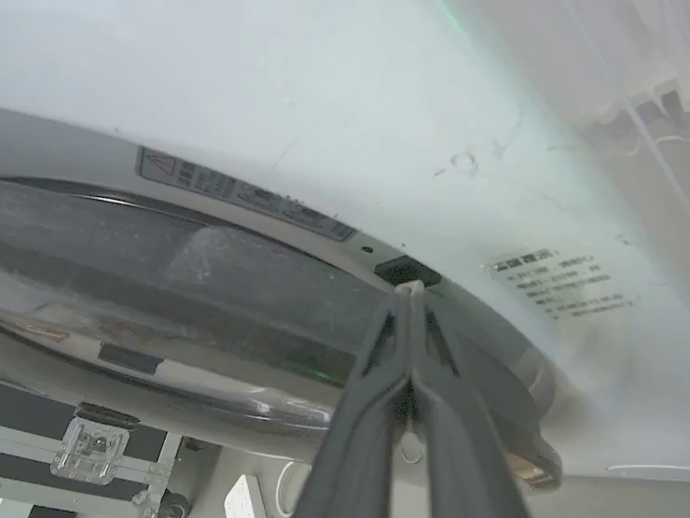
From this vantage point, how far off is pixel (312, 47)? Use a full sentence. Measured from the camera, pixel (312, 47) is 88mm away.
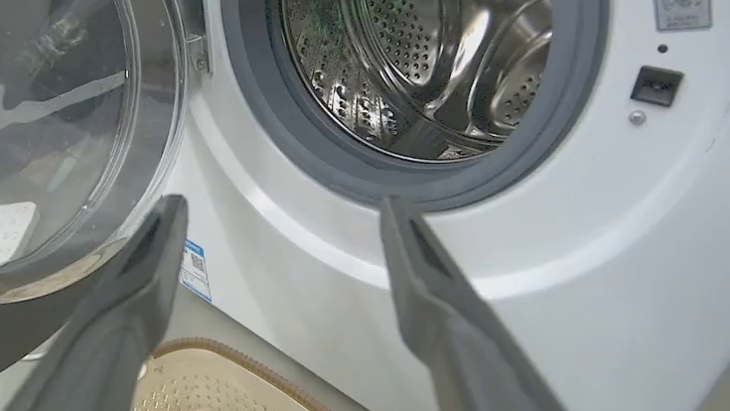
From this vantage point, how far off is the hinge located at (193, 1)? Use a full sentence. Measured from the camera, the hinge located at (193, 1) is 480mm away.
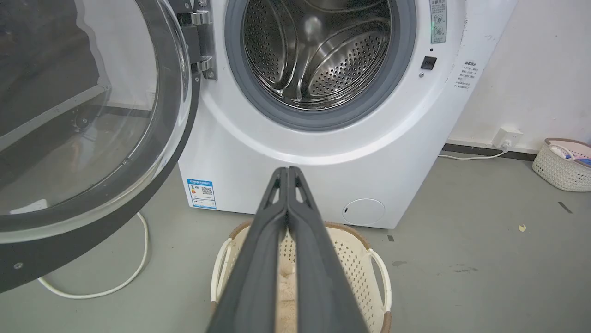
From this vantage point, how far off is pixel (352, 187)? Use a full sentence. Measured from the camera, pixel (352, 187) is 572mm away.
